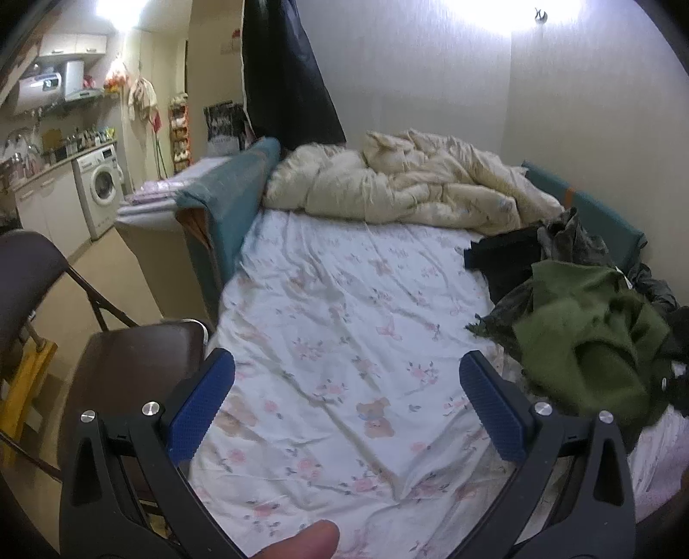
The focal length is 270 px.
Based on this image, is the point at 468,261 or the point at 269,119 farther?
the point at 269,119

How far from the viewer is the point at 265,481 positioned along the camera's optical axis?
231mm

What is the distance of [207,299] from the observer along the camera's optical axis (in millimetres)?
507

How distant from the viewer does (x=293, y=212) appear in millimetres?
822

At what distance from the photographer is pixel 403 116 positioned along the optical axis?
1.375 metres

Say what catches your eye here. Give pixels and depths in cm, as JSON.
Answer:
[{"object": "floral sheet", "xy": [345, 310], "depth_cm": 49.2}]

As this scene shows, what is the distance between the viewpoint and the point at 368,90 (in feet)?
4.167

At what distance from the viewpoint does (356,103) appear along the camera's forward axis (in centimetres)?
131.7

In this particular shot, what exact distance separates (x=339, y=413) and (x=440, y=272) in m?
0.419

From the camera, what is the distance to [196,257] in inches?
17.65

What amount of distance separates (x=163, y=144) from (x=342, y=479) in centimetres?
362.6

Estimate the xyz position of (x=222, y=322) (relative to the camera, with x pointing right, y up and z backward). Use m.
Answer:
(-0.212, -0.079, -0.415)

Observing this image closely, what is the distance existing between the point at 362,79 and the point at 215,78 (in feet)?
2.752

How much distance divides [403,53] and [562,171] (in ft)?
3.785

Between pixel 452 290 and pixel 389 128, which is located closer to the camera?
pixel 452 290

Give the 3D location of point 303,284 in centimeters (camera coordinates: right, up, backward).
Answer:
(-8.8, -1.5, -53.6)

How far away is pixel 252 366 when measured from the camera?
35.7 cm

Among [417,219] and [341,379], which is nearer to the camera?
[341,379]
